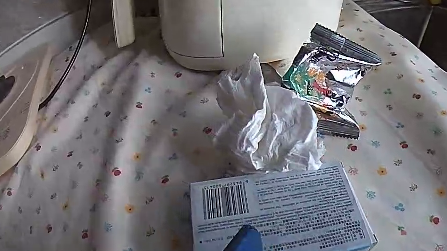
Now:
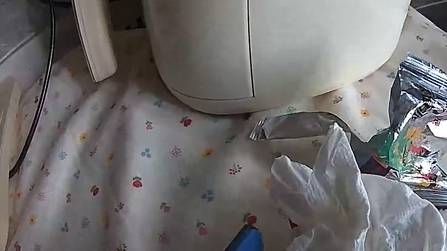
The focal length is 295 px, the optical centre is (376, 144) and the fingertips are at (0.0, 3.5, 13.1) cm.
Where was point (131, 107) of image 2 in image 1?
[142, 63]
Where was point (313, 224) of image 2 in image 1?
[235, 111]
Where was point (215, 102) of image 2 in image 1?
[198, 59]
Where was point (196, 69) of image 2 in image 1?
[186, 36]
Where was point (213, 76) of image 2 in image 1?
[197, 41]
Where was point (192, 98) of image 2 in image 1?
[183, 57]
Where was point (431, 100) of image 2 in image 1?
[325, 49]
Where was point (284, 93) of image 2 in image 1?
[243, 56]
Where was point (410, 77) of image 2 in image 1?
[316, 38]
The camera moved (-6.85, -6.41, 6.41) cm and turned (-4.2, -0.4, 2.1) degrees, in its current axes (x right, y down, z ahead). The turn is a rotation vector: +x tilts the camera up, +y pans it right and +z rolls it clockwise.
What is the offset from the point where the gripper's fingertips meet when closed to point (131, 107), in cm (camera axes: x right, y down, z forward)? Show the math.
Match in image 1: (142, 63)
Lens distortion: too large to triangulate
Estimated depth ≈ 15.6 cm
Right of the camera ≈ -17.6 cm
Down from the camera ≈ -2.6 cm
From the fingertips = (right, down, depth) − fingertips = (-17.6, -2.6, 15.6) − (0.0, 3.5, 13.1) = (-17.6, -6.1, 2.5) cm
Between the fingers? no
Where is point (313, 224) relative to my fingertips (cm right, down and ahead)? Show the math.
Match in image 1: (235, 111)
Lens distortion: noticeable, but triangulation still works here
Corrected for the turn = (235, 111) rotated by (4.2, 0.4, -2.1) degrees = (235, 94)
Shift in y = 94 − 224 = -130 px
Pixels from centre = 94 − 144 = -50 px
Depth = (focal length × move down − pixels from centre × move ahead) / shift = (295 × (-6.41) − (-50) × 6.41) / (-130) = (-1890.95 − (-320.5)) / (-130) = -1570.45 / (-130) = 12.1 cm
Right of the camera ≈ -2.7 cm
Down from the camera ≈ 3.4 cm
From the fingertips = (right, down, depth) − fingertips = (-2.7, 3.4, 12.1) − (0.0, 3.5, 13.1) = (-2.7, -0.1, -1.0) cm
Between the fingers? maybe
